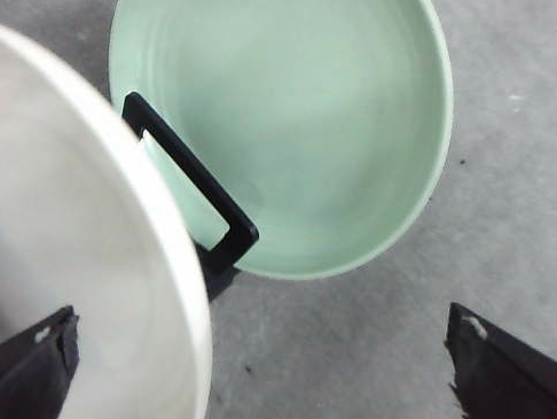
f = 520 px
Tell me if the spot at pixel (72, 202) is beyond 90 millimeters from the camera. (yes/no)

yes

The black rack post near (195, 177): how much farther than the spot at pixel (107, 418)? Reply in plain English.

The black rack post near (195, 177) sits 63 millimeters further back.

From the viewpoint of this shot, is the spot at pixel (429, 171) under 580 millimeters away? (yes/no)

yes

Check whether the distance from the camera to the spot at pixel (91, 397) exceeds 400 millimeters. (yes/no)

no

the camera and the spot at pixel (26, 390) more than 60 millimeters apart? (yes/no)

yes

i need the depth for the spot at pixel (260, 217)
Reply in plain English.

It's roughly 318 millimeters from the lens.

Give the 3D distance separating the black rack post near (195, 177) and the spot at pixel (107, 418). Reply in plain English.

Around 128 millimeters.

